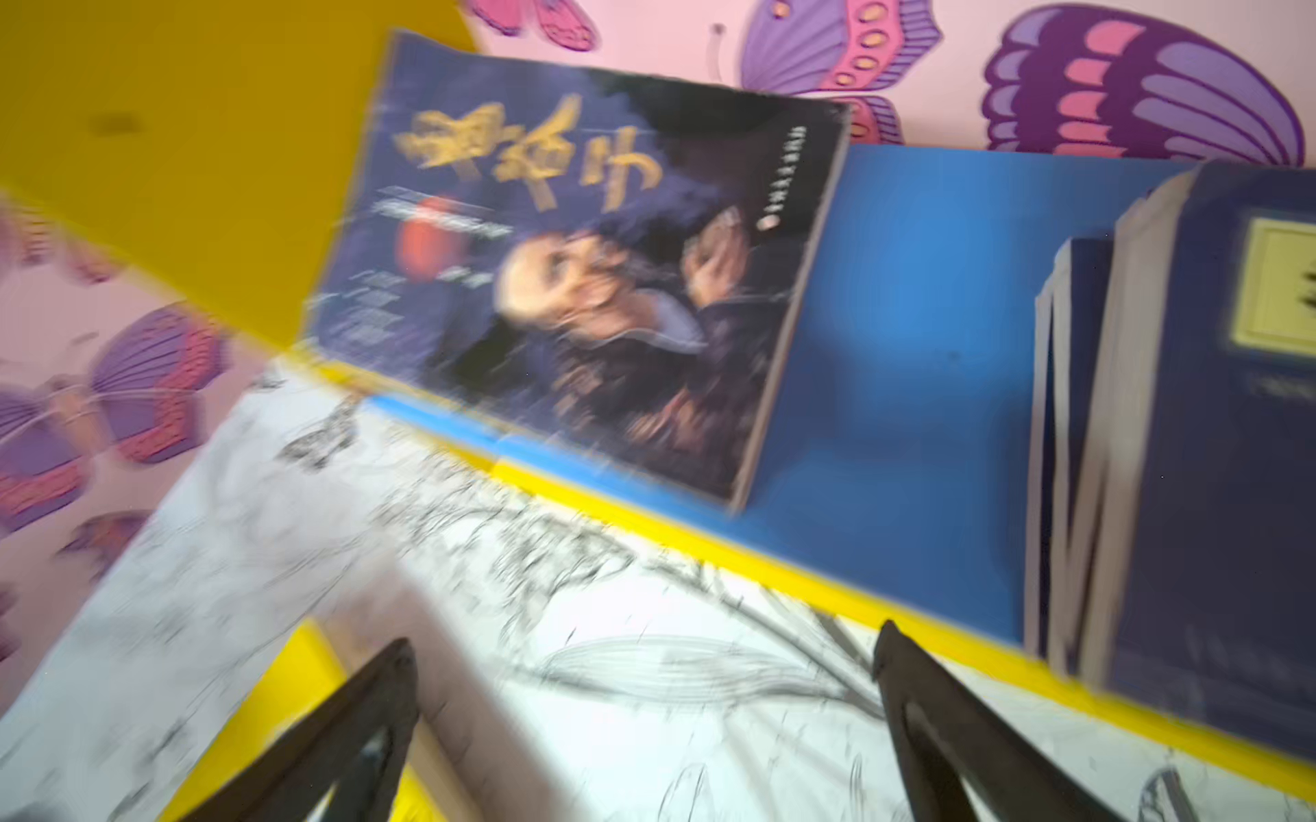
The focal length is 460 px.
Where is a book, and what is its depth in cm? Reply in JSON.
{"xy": [569, 269], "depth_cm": 18.7}
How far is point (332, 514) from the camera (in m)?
0.402
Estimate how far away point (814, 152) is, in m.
0.171
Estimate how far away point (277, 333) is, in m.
0.210
